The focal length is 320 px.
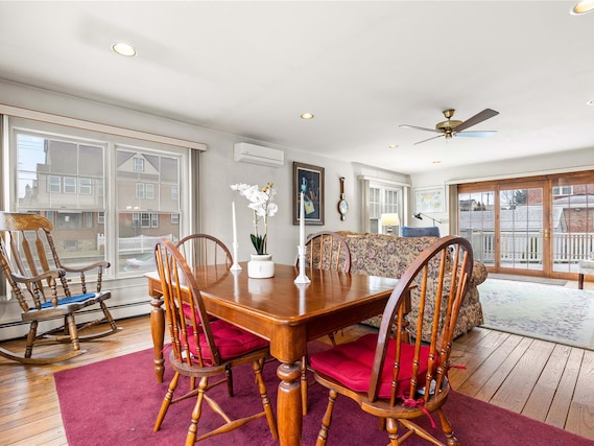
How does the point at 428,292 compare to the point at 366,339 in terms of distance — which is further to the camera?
the point at 428,292

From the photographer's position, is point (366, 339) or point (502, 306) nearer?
point (366, 339)

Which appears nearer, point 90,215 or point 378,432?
point 378,432

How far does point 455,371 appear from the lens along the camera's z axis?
230cm

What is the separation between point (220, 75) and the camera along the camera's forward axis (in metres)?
2.74

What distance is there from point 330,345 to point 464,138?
3.75m

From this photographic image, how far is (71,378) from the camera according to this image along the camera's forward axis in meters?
2.13

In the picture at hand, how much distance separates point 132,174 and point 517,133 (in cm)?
506

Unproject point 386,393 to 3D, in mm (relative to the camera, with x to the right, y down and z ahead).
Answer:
(307, 584, 1103)

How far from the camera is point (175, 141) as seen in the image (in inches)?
149

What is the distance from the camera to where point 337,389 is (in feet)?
3.96

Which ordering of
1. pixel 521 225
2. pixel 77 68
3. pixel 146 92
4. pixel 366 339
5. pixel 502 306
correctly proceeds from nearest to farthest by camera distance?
pixel 366 339, pixel 77 68, pixel 146 92, pixel 502 306, pixel 521 225

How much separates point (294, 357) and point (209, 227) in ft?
10.7

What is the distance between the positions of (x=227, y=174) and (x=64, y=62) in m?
2.19

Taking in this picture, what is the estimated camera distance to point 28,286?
7.61ft

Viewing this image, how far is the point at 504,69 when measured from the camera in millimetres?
2666

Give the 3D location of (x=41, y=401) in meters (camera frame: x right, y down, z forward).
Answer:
(-1.51, 1.05, 1.86)

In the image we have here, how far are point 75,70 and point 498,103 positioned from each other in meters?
4.02

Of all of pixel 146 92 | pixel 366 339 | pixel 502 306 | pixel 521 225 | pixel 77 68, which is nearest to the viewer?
pixel 366 339

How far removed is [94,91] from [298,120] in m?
2.16

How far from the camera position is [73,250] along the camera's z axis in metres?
3.21

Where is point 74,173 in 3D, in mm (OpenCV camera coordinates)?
(-2272, -500, 3219)

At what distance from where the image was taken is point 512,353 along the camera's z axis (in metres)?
2.57
